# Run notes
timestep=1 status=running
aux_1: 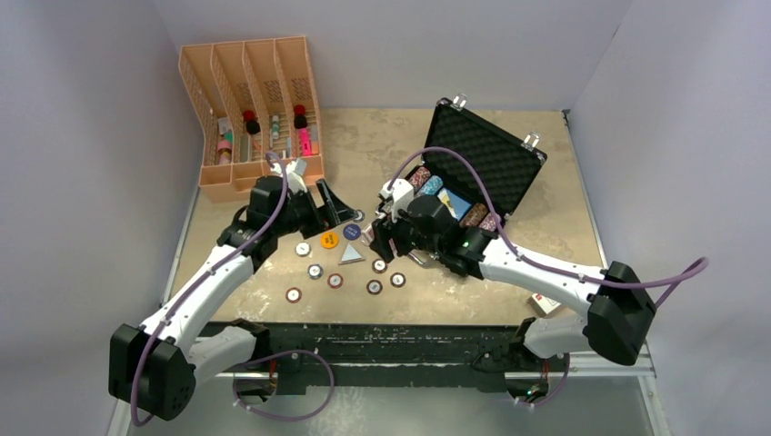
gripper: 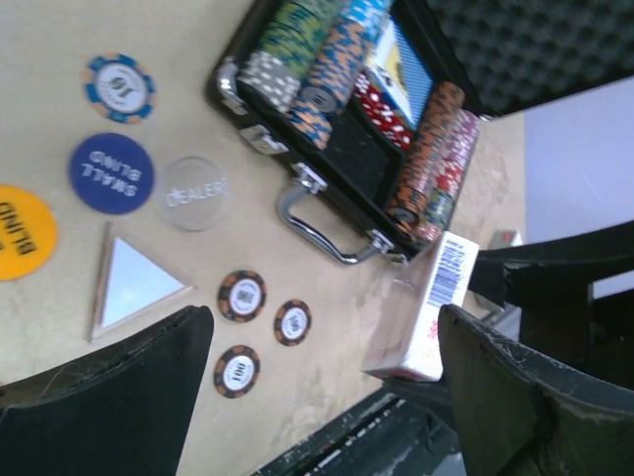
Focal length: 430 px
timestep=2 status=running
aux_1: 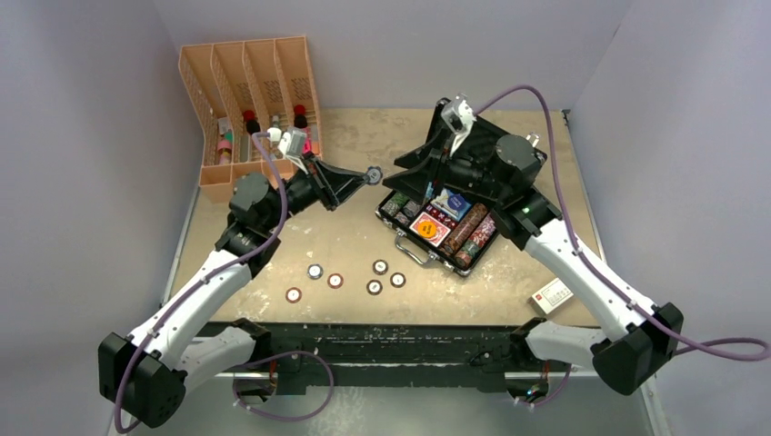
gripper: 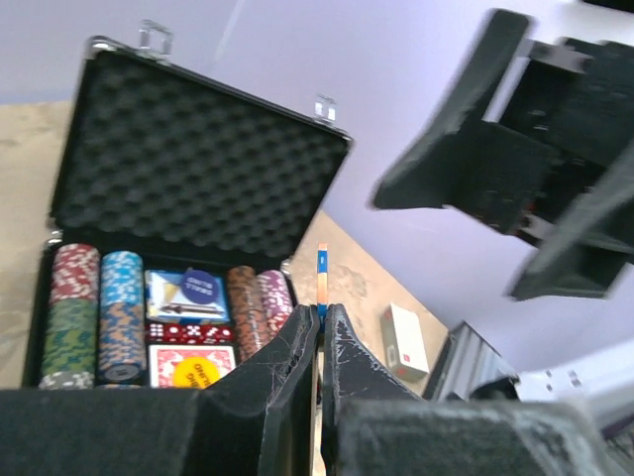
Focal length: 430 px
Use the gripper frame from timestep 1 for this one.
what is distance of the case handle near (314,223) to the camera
0.377 m or so.
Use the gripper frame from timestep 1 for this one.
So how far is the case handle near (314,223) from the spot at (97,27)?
Straight line: 0.207 m.
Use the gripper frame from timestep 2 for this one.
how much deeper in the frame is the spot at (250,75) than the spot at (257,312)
0.338 m more distance.
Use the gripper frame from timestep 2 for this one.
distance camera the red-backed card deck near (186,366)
About 0.442 m.
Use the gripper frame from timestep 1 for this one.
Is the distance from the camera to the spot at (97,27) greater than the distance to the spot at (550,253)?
Yes.
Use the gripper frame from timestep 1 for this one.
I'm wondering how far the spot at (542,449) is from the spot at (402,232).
Roughly 0.333 m.
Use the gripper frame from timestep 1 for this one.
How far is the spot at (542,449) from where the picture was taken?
0.070 m from the camera.
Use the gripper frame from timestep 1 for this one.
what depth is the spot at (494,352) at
It's roughly 0.095 m from the lens.
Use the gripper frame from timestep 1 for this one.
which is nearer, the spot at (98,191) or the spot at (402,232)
That would be the spot at (98,191).
